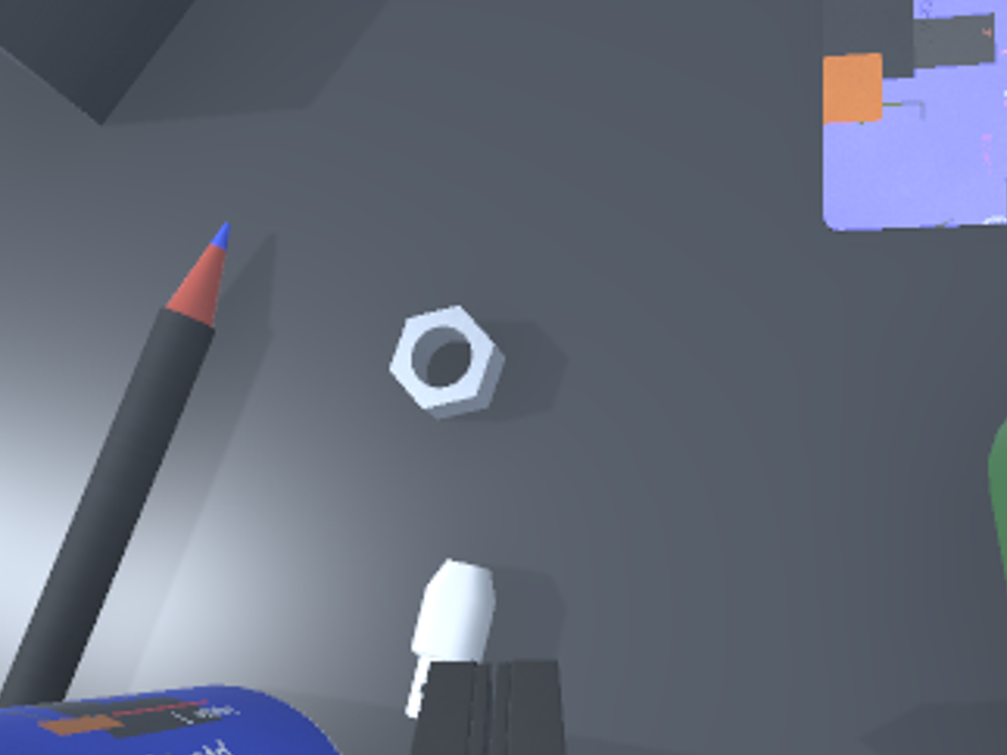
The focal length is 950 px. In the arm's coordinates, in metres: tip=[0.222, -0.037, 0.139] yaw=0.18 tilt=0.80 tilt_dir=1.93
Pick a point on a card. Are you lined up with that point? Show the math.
Card: pixel (968, 60)
Going straight down, the gripper lands at: (557, 670)
Offset right in the picture ≈ 0.084 m
Offset up in the picture ≈ 0.119 m
Picture right, in the arm's axes = (cos(yaw), sin(yaw)) = (cos(0.18), sin(0.18)) = (0.984, 0.179)
Picture up, in the arm's axes = (-sin(yaw), cos(yaw)) = (-0.179, 0.984)
Move = offset right × picture right + offset up × picture up = 0.084 × (0.984, 0.179) + 0.119 × (-0.179, 0.984) = (0.061, 0.132) m
Target = tip + move = (0.222, -0.037) + (0.061, 0.132) = (0.283, 0.095) m
Distance to move = √(0.061² + 0.132²) = 0.145 m
Lined up (within 0.02 m)? 0.145 ≥ 0.02, so no
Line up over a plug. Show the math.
Plug: pixel (453, 622)
Going straight down, the gripper lands at: (557, 670)
Offset right in the picture ≈ -0.018 m
Offset up in the picture ≈ 0.009 m
Picture right, in the arm's axes = (cos(yaw), sin(yaw)) = (cos(0.18), sin(0.18)) = (0.984, 0.179)
Picture up, in the arm's axes = (-sin(yaw), cos(yaw)) = (-0.179, 0.984)
Move = offset right × picture right + offset up × picture up = -0.018 × (0.984, 0.179) + 0.009 × (-0.179, 0.984) = (-0.019, 0.006) m
Target = tip + move = (0.222, -0.037) + (-0.019, 0.006) = (0.203, -0.031) m
Distance to move = √((-0.019)² + 0.006²) = 0.01992 m
Lined up before moving (within 0.02 m)? 0.01992 < 0.02, so yes
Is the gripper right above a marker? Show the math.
Marker: pixel (116, 488)
Going straight down, the gripper lands at: (557, 670)
Offset right in the picture ≈ -0.092 m
Offset up in the picture ≈ 0.038 m
Picture right, in the arm's axes = (cos(yaw), sin(yaw)) = (cos(0.18), sin(0.18)) = (0.984, 0.179)
Picture up, in the arm's axes = (-sin(yaw), cos(yaw)) = (-0.179, 0.984)
Move = offset right × picture right + offset up × picture up = -0.092 × (0.984, 0.179) + 0.038 × (-0.179, 0.984) = (-0.097, 0.021) m
Target = tip + move = (0.222, -0.037) + (-0.097, 0.021) = (0.125, -0.016) m
Distance to move = √((-0.097)² + 0.021²) = 0.099 m
Lined up (within 0.02 m)? 0.099 ≥ 0.02, so no
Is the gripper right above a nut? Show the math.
Nut: pixel (428, 344)
Going straight down, the gripper lands at: (557, 670)
Offset right in the picture ≈ -0.026 m
Offset up in the picture ≈ 0.067 m
Picture right, in the arm's axes = (cos(yaw), sin(yaw)) = (cos(0.18), sin(0.18)) = (0.984, 0.179)
Picture up, in the arm's axes = (-sin(yaw), cos(yaw)) = (-0.179, 0.984)
Move = offset right × picture right + offset up × picture up = -0.026 × (0.984, 0.179) + 0.067 × (-0.179, 0.984) = (-0.038, 0.061) m
Target = tip + move = (0.222, -0.037) + (-0.038, 0.061) = (0.184, 0.024) m
Distance to move = √((-0.038)² + 0.061²) = 0.072 m
Lined up (within 0.02 m)? 0.072 ≥ 0.02, so no
